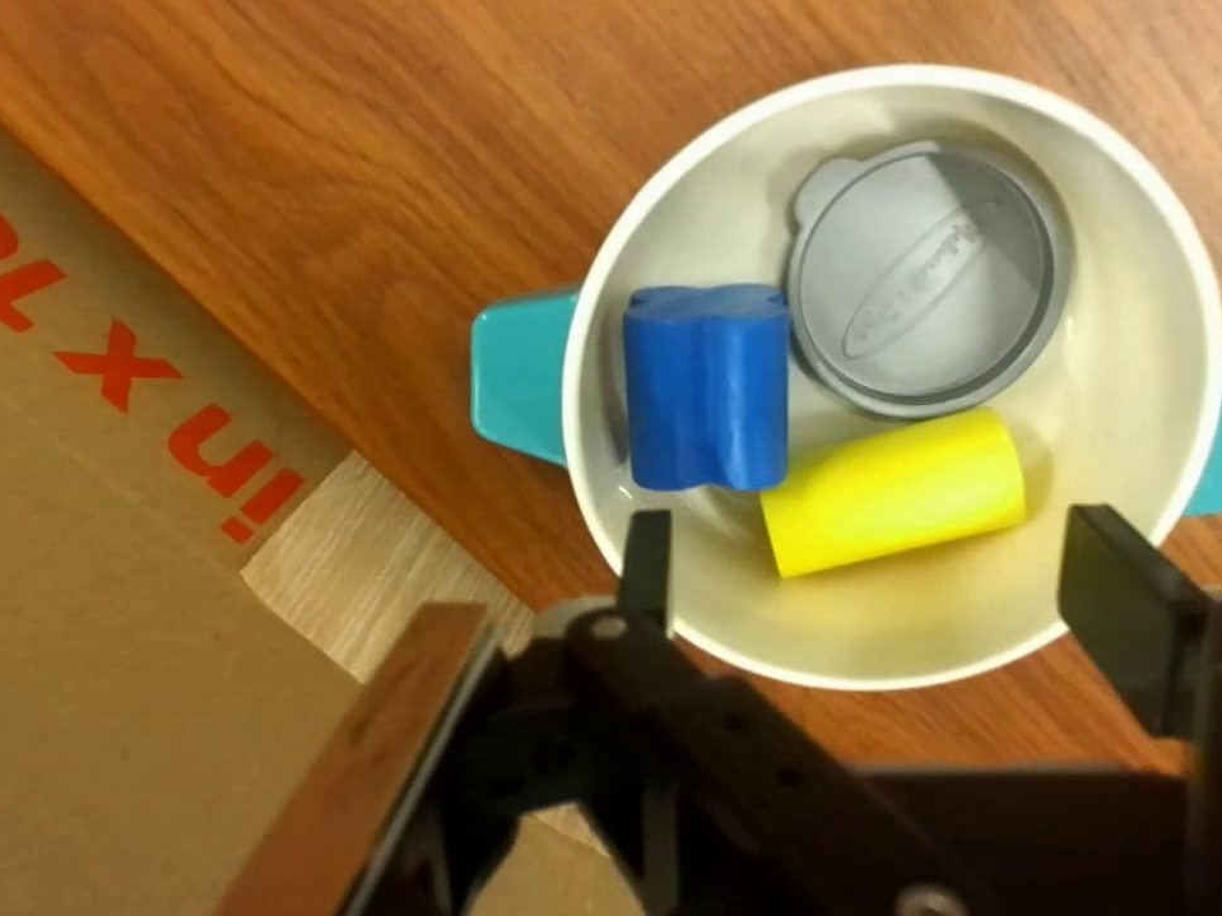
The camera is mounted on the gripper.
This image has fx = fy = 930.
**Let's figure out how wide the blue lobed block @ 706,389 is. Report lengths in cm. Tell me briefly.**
In reality, the blue lobed block @ 706,389 is 3.6 cm wide.

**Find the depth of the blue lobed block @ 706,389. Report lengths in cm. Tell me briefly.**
In camera coordinates, the blue lobed block @ 706,389 has a depth of 20.2 cm.

